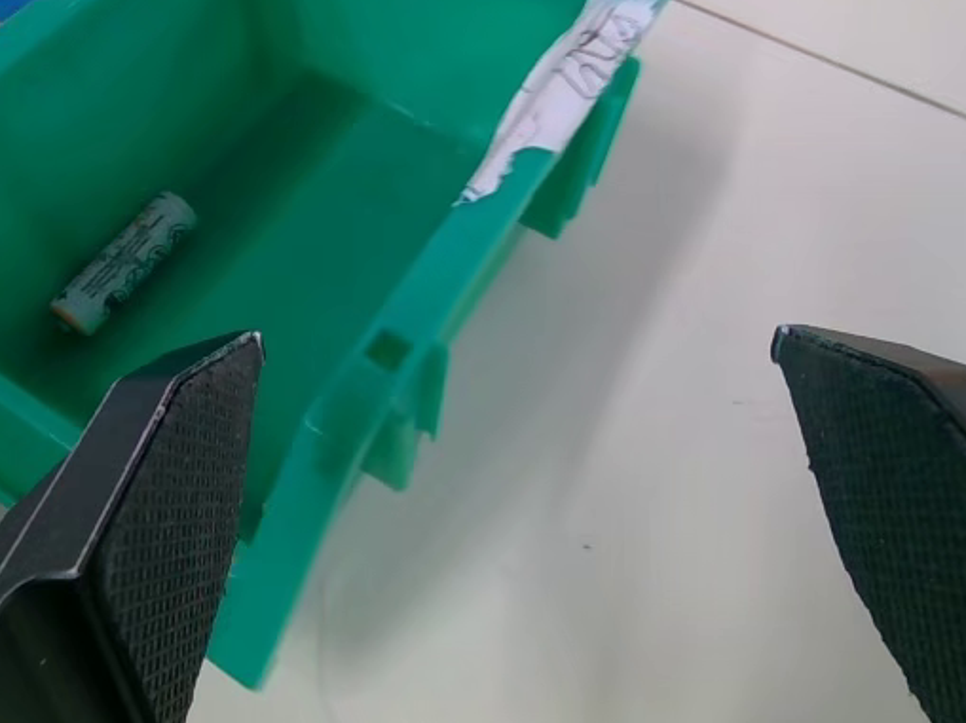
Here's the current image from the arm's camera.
### How far away does the silver-grey battery sit from the point where this was shot? In cm, please. Round it. Answer in JSON.
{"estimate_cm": 22}

### Please, the length of the silver-grey battery? In cm, please. Round it. Answer in JSON.
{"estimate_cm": 5}

